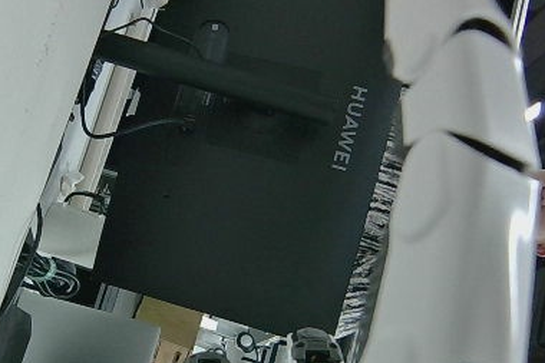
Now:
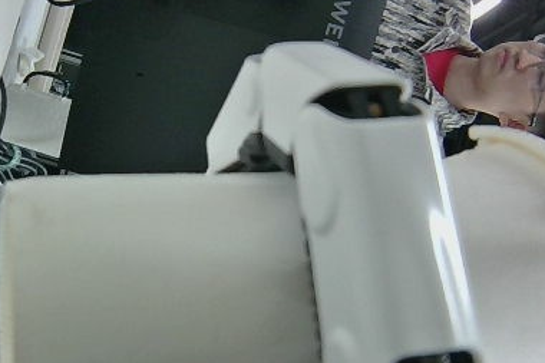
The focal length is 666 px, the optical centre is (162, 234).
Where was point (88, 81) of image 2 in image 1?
[121, 201]
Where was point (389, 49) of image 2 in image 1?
hidden
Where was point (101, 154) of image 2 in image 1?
[130, 267]
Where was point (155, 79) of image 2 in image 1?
[180, 200]
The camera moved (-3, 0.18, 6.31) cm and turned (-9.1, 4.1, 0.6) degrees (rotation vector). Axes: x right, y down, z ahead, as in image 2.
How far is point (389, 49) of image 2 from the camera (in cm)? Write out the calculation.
In image 1: hidden, so can't triangulate
Depth ≈ 131.1 cm
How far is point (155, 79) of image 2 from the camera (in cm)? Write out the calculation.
In image 1: (180, 200)
Lens distortion: small
Corrected for the turn = (180, 200) rotated by (9.1, -4.1, -0.6) degrees = (131, 92)
Disparity in x = 131 - 155 = -24 px
Pixels from centre = 131 - 162 = -31 px
Depth = (focal length × move right - pixels from centre × move ahead) / disparity = (666 × (-3) - (-31) × 6.31) / (-24) = (-1998 - (-195.61)) / (-24) = -1802.39 / (-24) = 75.1 cm
